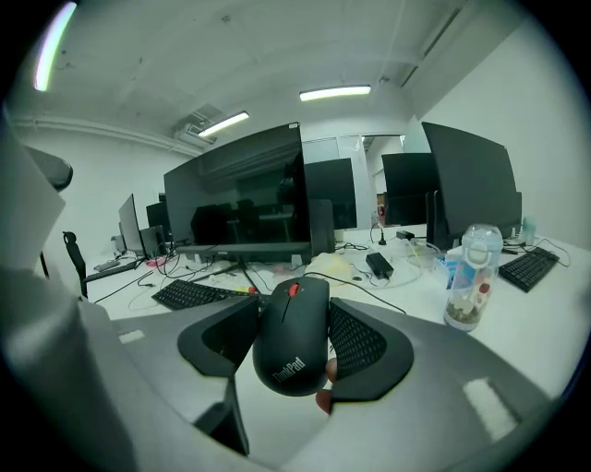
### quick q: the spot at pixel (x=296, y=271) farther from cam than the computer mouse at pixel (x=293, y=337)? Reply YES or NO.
YES

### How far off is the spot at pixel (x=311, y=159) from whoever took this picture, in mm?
about 2625 millimetres

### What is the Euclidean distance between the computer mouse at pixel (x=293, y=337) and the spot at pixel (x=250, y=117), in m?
about 3.957 metres

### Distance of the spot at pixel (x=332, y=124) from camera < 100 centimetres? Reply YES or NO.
NO

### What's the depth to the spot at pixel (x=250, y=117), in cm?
about 267.0 centimetres

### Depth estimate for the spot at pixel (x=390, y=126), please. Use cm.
about 215.3 centimetres

